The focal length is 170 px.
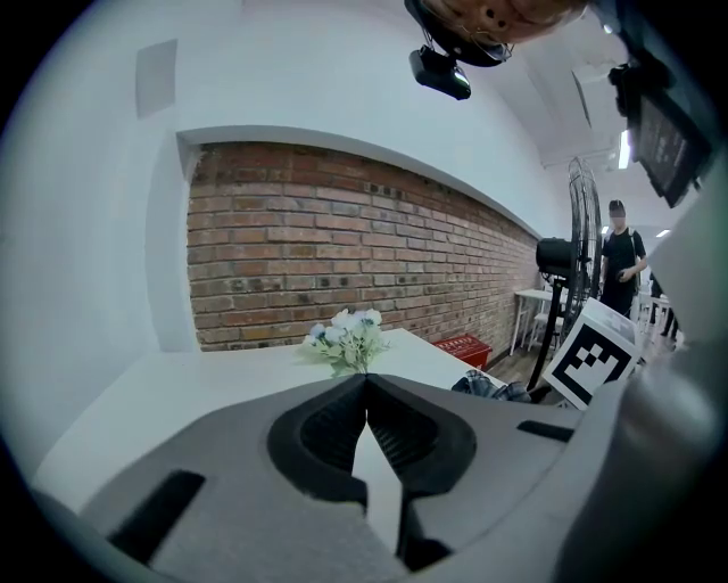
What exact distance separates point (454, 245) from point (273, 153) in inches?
40.62

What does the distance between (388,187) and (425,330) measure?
2.561 ft

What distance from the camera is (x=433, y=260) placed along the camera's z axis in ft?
2.939

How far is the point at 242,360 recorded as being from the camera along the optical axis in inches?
13.29

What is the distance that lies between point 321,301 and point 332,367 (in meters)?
0.363

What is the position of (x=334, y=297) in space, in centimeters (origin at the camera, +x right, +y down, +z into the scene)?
(-12.1, 2.5, 68.7)

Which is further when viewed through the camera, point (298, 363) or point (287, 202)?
point (287, 202)

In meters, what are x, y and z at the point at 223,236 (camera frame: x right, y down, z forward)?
(-0.491, -0.192, 0.481)

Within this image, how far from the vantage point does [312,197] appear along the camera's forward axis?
23.44 inches

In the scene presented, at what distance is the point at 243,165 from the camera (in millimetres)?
466

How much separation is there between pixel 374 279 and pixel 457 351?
1.971 feet

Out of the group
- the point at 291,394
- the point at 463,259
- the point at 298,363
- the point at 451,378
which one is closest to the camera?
the point at 291,394

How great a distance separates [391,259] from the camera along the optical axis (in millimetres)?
779

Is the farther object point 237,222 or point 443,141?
point 443,141

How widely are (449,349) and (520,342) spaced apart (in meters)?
1.894

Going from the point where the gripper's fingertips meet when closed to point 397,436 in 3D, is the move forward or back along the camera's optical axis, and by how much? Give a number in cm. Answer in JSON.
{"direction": "back", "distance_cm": 3.6}

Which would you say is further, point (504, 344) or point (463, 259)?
point (504, 344)

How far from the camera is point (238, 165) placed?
45.7 centimetres

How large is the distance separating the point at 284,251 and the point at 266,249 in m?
0.065

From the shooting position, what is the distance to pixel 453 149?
68.3 centimetres

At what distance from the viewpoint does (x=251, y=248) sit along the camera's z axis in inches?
20.92

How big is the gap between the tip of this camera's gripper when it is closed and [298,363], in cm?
30.6

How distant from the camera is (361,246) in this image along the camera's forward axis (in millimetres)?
707

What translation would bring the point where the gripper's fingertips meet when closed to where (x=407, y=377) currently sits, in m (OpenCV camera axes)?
(0.077, 0.118, 0.206)

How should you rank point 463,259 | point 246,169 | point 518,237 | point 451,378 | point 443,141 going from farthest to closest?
point 518,237 > point 463,259 > point 443,141 > point 246,169 > point 451,378

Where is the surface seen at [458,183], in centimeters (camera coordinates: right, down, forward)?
(50.7, -58.2, 76.9)

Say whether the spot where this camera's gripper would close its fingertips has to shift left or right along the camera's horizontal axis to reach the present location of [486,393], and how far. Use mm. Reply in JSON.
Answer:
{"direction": "right", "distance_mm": 158}
